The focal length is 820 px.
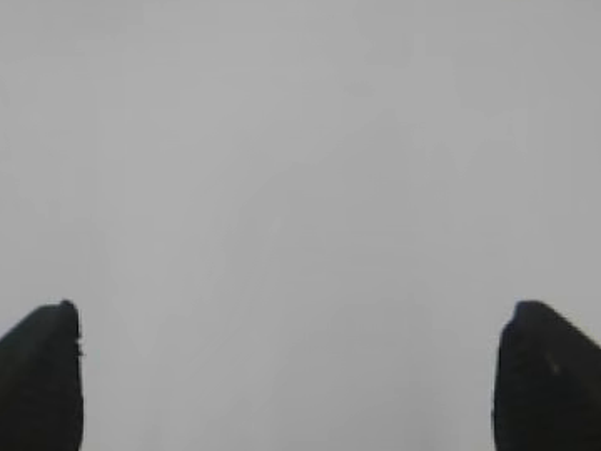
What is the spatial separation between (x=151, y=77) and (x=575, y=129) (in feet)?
0.76

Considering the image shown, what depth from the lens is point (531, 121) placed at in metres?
0.43

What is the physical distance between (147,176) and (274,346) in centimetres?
11.5

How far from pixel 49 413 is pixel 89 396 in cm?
25.6

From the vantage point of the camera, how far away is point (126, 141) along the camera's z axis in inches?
16.88

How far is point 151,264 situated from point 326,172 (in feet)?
0.32

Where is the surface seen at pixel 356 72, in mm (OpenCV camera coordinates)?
(31, -86, 454)

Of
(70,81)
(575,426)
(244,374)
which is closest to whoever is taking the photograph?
(575,426)

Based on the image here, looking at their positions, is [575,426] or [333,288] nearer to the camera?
[575,426]

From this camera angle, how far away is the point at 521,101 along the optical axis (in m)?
0.44

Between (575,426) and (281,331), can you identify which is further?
(281,331)

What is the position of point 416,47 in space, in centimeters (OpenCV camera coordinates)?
(6.7, -10.2, 46.4)

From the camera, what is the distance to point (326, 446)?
338 millimetres

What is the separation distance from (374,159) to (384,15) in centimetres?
10.9

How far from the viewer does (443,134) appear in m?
0.43

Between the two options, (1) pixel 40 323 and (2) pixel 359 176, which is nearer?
(1) pixel 40 323

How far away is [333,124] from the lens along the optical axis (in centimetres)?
43.2

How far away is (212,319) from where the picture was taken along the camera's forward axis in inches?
14.59

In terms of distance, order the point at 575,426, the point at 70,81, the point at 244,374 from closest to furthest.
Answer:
the point at 575,426 < the point at 244,374 < the point at 70,81

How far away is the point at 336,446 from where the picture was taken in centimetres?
33.8

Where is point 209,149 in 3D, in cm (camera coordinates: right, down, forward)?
(-4.7, -4.0, 42.4)

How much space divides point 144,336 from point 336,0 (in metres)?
0.24

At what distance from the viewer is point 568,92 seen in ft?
1.46
